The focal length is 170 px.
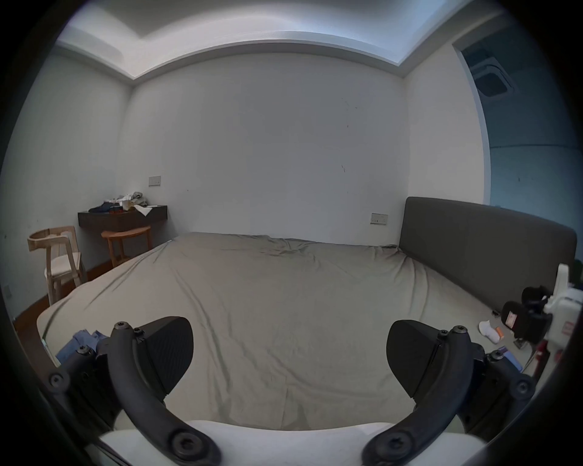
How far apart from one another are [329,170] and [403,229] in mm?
874

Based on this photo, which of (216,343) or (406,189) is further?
(406,189)

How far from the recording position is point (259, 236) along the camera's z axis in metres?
1.48

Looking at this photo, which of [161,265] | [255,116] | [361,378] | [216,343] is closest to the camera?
[361,378]

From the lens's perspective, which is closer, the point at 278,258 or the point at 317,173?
the point at 278,258

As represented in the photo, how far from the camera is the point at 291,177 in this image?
1.38 m

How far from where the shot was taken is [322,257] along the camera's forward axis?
1.12 metres

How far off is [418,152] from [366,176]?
58.6 centimetres

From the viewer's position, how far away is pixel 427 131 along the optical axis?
1005 millimetres

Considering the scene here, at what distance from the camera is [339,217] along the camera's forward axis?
1.45 m

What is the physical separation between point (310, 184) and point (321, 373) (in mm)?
1300

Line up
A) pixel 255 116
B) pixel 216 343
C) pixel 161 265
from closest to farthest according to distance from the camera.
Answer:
pixel 216 343 < pixel 161 265 < pixel 255 116

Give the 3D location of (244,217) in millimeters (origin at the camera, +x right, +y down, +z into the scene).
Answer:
(-403, -142, 1450)

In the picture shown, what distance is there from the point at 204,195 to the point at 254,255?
81.3cm

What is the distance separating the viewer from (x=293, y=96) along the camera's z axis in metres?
1.21

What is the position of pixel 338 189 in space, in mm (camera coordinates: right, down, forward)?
(394, -377, 1394)

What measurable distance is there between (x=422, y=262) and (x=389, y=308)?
31.75 inches

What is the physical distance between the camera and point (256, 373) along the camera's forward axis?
0.31m

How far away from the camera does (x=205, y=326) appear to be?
1.417 ft

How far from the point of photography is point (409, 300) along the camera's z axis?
0.62 meters

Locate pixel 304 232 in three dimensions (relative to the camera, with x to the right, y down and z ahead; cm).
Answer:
(10.6, -1.4, 147.6)

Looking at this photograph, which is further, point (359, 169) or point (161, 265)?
point (359, 169)

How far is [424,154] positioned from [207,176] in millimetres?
1919
